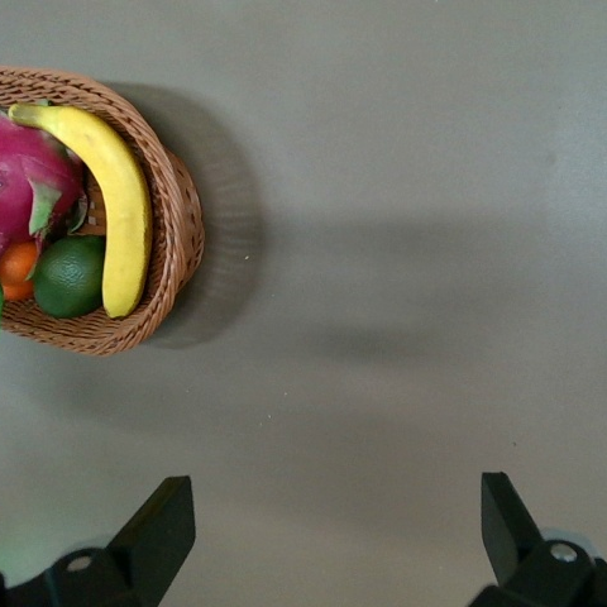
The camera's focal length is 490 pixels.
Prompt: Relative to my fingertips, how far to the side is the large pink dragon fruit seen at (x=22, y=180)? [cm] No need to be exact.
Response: Left: 27 cm.

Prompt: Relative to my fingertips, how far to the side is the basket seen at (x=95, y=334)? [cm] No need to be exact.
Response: Left: 24 cm.

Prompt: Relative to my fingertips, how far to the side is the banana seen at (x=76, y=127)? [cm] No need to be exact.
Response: Left: 23 cm.

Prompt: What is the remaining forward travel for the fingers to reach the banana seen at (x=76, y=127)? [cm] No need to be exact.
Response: 25 cm.

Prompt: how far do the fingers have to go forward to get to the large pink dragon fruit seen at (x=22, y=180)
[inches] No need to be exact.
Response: 10 in.

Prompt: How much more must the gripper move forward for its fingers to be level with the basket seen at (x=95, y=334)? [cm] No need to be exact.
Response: 30 cm.

